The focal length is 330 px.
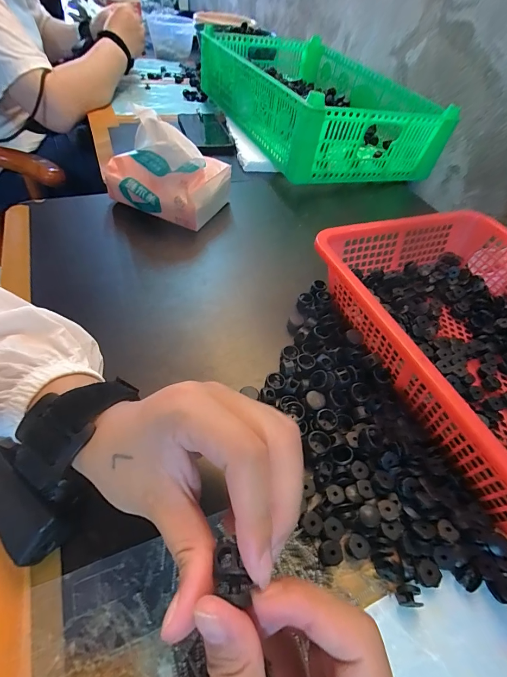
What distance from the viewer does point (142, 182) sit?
40.6 cm

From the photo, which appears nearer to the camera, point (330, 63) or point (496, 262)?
point (496, 262)

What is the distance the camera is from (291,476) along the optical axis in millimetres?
138

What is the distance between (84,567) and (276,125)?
59.3 cm

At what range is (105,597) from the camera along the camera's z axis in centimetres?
18.4

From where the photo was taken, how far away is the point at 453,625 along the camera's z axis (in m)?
0.191

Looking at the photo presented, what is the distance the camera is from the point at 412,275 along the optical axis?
1.227 ft

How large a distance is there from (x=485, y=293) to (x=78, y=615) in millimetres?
435

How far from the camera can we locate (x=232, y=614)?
0.114 metres

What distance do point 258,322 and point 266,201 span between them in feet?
0.813

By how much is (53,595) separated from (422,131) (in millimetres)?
691

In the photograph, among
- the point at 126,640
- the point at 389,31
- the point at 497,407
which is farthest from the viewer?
the point at 389,31

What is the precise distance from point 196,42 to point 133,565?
4.491ft

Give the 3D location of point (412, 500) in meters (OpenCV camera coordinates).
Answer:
(0.105, 0.107, 0.217)

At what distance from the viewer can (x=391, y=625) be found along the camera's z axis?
0.187 m

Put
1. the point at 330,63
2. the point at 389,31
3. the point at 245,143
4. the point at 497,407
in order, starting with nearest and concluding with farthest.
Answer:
the point at 497,407 → the point at 245,143 → the point at 389,31 → the point at 330,63

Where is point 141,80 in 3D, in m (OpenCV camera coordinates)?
(-0.267, -0.617, 0.783)

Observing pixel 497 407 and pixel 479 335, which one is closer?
pixel 497 407

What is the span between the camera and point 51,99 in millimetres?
571

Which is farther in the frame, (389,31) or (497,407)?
(389,31)

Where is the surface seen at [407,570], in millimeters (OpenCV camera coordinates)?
(93, 140, 198)

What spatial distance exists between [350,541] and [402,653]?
0.186 ft

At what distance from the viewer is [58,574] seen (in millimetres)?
189
